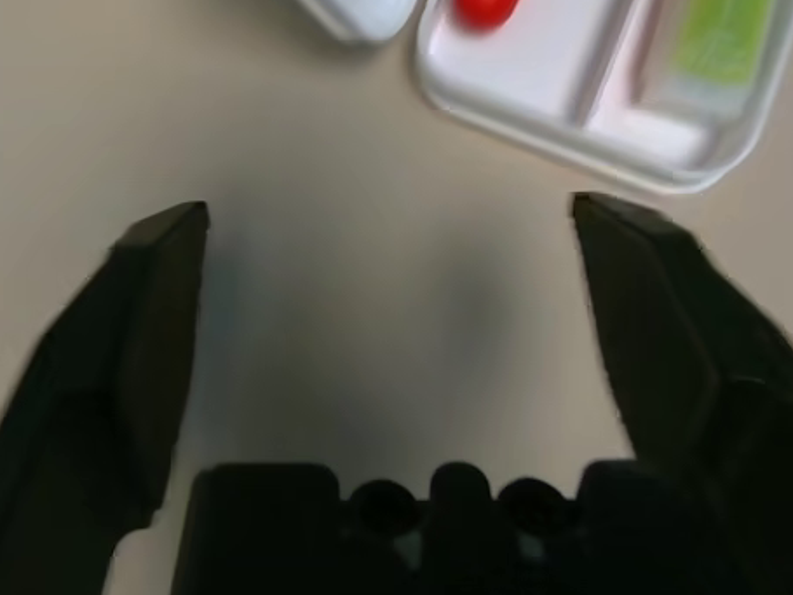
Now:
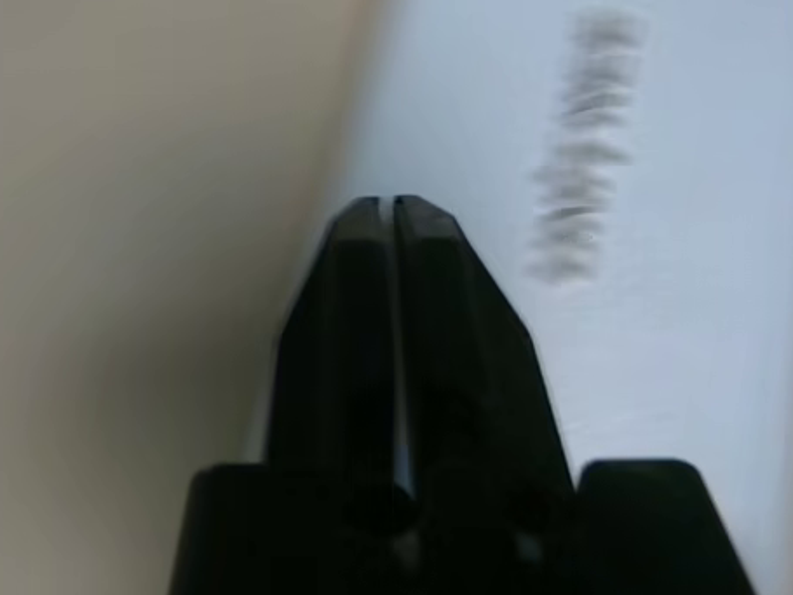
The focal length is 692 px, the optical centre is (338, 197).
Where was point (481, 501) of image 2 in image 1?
on the gripper
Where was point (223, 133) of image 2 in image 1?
out of view
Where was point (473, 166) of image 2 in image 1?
out of view
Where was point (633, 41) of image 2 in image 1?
out of view
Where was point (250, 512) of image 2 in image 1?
on the gripper
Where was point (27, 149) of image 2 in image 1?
out of view
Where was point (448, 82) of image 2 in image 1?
out of view
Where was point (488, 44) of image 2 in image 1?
out of view
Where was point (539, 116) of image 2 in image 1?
out of view
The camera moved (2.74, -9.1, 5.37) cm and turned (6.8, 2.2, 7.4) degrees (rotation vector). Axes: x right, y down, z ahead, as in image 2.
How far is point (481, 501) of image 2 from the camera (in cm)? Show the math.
Same point in image 1: it moves with the camera, so can't triangulate
Depth ≈ 6.5 cm
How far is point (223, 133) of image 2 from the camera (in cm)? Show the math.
Same point in image 1: out of view, so can't triangulate
Depth ≈ 16.4 cm
